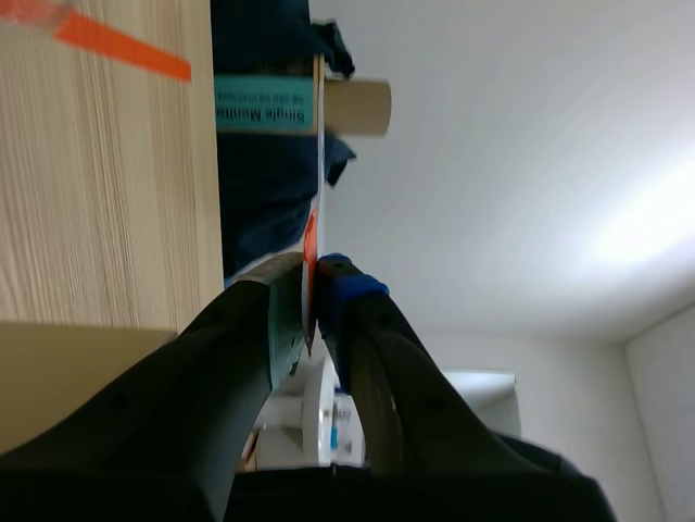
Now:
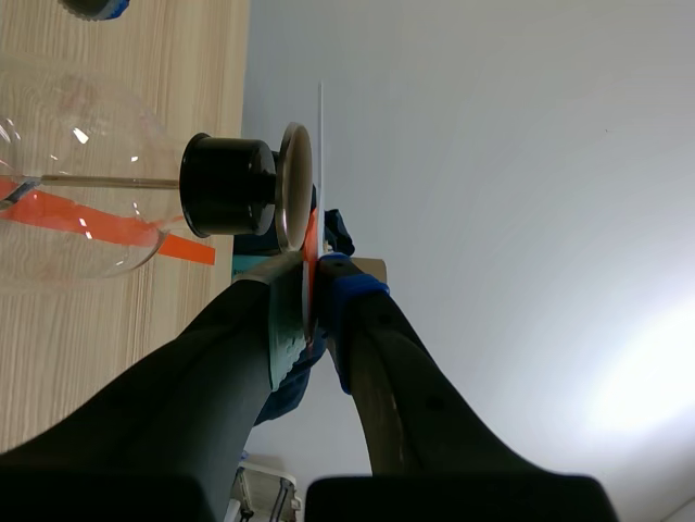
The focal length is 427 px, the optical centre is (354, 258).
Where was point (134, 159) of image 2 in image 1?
out of view
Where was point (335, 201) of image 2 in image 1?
[331, 17]
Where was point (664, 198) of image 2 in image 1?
out of view
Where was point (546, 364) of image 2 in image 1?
[550, 204]
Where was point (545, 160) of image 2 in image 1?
out of view
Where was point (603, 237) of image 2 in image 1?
[637, 62]
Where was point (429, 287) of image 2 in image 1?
[436, 122]
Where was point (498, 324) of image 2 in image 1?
[506, 163]
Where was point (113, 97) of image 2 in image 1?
out of view
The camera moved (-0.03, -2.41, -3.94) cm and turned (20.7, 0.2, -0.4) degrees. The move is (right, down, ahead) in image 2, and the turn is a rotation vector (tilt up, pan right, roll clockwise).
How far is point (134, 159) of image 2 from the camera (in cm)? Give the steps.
Same point in image 1: out of view, so can't triangulate
Depth by eye ≈ 32.1 cm
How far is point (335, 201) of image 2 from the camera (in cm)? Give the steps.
Same point in image 1: (331, 17)
Lens distortion: small
Without the rotation = (331, 17) rotated by (-20.7, -0.2, 0.4) degrees = (333, 192)
Parallax in y = 192 - 201 = -9 px, too small to triangulate
Depth by eye ≈ 112.4 cm
